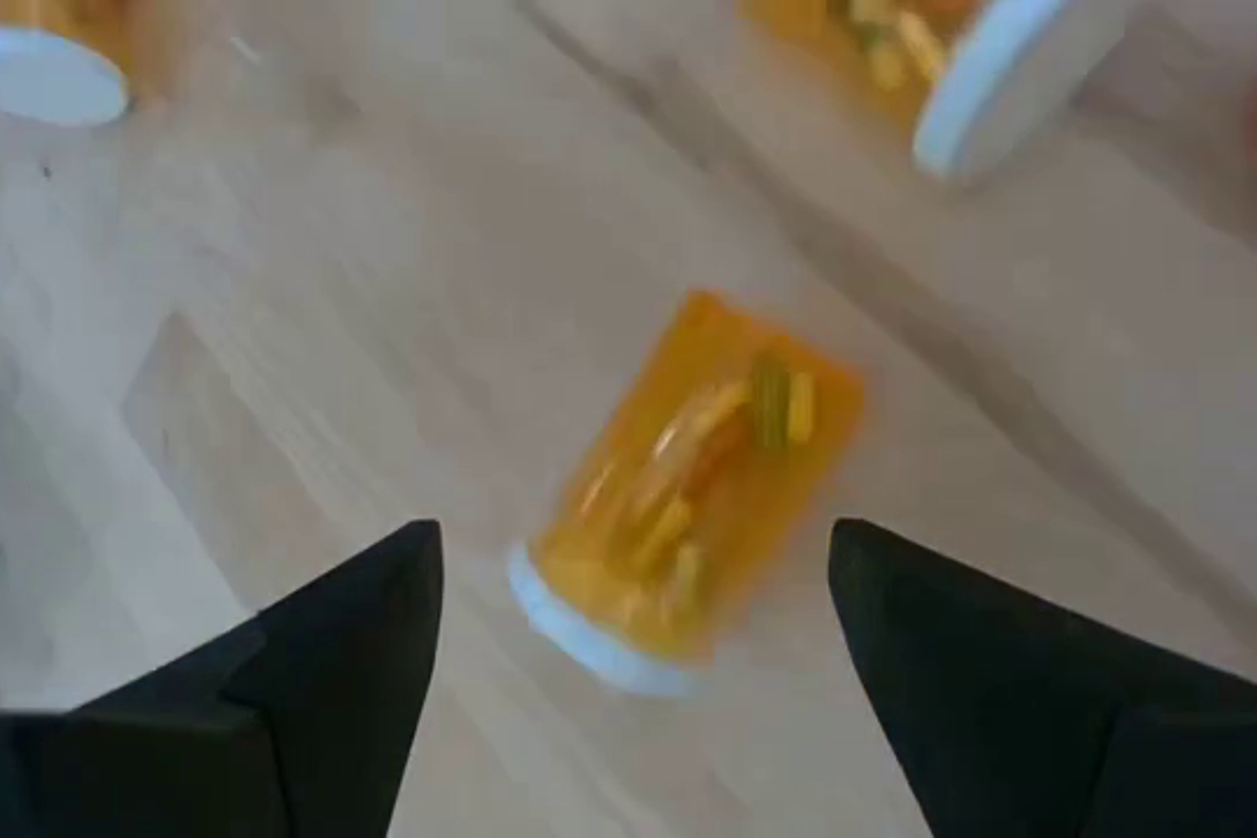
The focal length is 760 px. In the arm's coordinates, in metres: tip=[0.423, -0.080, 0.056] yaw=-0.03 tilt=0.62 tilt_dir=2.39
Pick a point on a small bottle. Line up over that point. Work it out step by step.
Small bottle: at (40, 47)
Spot straight below the gripper: (701, 539)
Offset right in the image ~ -0.200 m
Offset up in the image ~ 0.138 m
Image right, in the arm's axes = (cos(yaw), sin(yaw)) = (cos(-0.03), sin(-0.03)) = (1.000, -0.030)
Image up, in the arm's axes = (-sin(yaw), cos(yaw)) = (0.030, 1.000)
Move = offset right * image right + offset up * image up = -0.200 * (1.000, -0.030) + 0.138 * (0.030, 1.000) = (-0.196, 0.144) m
Goal = tip + move = (0.423, -0.080) + (-0.196, 0.144) = (0.227, 0.064) m
Distance to move = sqrt((-0.196)**2 + 0.144**2) = 0.243 m
Lined up already (within 0.02 m)? 0.243 >= 0.02, so no
